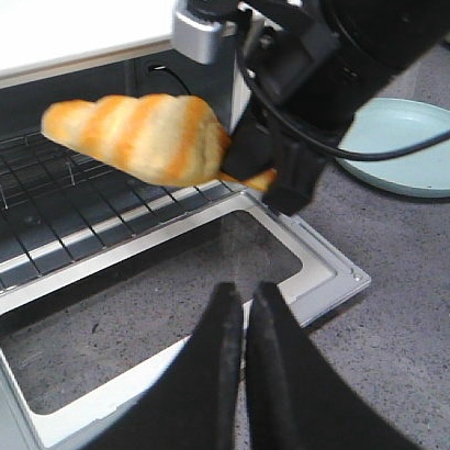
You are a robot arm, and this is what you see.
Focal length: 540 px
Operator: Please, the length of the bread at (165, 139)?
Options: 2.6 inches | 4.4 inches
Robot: 4.4 inches
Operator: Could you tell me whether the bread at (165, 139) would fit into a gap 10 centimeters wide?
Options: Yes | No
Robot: Yes
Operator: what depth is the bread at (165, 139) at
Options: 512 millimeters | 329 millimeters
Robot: 329 millimeters
